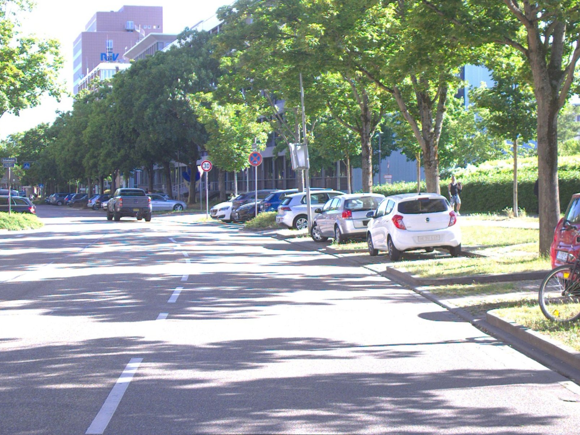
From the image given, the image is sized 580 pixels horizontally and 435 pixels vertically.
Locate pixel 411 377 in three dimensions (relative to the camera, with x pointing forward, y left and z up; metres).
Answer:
(10.58, -1.04, -1.35)

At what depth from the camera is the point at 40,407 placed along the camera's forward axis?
8968mm

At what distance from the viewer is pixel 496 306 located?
16617 mm

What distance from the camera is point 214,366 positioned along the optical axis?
36.2 feet

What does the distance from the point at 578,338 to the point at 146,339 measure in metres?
4.41

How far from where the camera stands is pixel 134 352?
11.9 m

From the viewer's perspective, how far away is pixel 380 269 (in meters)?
25.7

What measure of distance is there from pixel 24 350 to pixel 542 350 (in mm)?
5132

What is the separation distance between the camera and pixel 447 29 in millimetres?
24736

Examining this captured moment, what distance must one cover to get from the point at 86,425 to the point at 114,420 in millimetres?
212

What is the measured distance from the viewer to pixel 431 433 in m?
8.21

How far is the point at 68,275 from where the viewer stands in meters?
24.3

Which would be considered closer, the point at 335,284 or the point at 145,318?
the point at 145,318

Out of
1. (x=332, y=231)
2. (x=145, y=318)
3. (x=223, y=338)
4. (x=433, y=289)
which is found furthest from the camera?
(x=332, y=231)

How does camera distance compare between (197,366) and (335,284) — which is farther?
(335,284)

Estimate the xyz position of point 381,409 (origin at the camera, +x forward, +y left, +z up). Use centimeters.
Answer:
(905, -67, -138)

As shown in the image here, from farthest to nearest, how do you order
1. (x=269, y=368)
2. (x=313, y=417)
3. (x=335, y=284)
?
(x=335, y=284) > (x=269, y=368) > (x=313, y=417)

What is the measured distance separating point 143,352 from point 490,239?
22.0m

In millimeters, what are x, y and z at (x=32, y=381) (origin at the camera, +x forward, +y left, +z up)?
(10180, 2112, -1340)

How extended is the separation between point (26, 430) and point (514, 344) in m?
6.47

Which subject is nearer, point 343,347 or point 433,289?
point 343,347

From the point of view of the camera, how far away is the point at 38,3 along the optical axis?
57.6m

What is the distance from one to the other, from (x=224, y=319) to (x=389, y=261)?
13.4 metres
